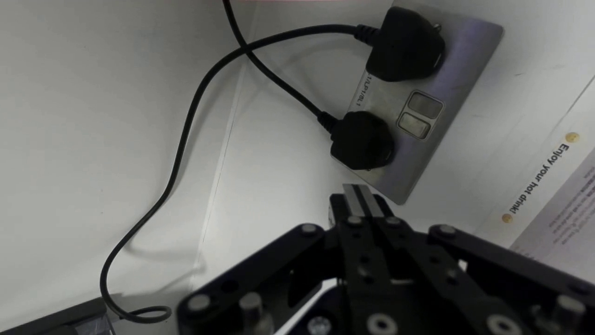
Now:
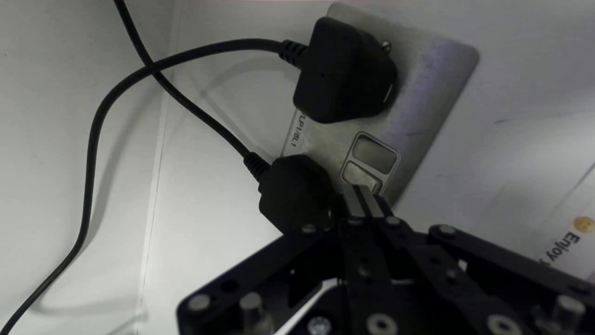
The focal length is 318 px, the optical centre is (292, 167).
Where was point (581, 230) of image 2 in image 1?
[570, 141]
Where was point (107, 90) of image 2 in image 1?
[202, 67]
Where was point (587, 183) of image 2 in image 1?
[574, 110]
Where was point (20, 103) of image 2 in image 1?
[147, 72]
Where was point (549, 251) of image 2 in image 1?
[549, 159]
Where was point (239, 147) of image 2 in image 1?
[312, 108]
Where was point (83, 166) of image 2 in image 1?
[177, 128]
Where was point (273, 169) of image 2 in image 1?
[343, 122]
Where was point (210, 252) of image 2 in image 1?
[274, 202]
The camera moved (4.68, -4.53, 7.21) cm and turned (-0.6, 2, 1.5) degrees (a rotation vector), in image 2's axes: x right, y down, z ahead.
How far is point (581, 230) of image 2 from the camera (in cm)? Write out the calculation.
Match in image 1: (570, 141)
Lens distortion: small
Without the rotation = (570, 141) rotated by (0.6, -2, -1.5) degrees = (550, 132)
Shift in y = 132 - 230 = -98 px
Pixels from centre = 132 - 167 = -35 px
Depth = (focal length · move down - pixels from centre · move ahead) / shift = (318 · (-4.53) - (-35) · 7.21) / (-98) = (-1440.54 - (-252.35)) / (-98) = -1188.19 / (-98) = 12.1 cm
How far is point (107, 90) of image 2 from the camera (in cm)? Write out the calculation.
Match in image 1: (202, 67)
Lens distortion: small
Without the rotation = (202, 67) rotated by (0.6, -2, -1.5) degrees = (187, 65)
Shift in x = 187 - 107 = 80 px
Pixels from centre = 187 - 292 = -105 px
Depth = (focal length · move right - pixels from centre · move ahead) / shift = (318 · 4.68 - (-105) · 7.21) / 80 = (1488.24 - (-757.05)) / 80 = 2245.29 / 80 = 28.1 cm
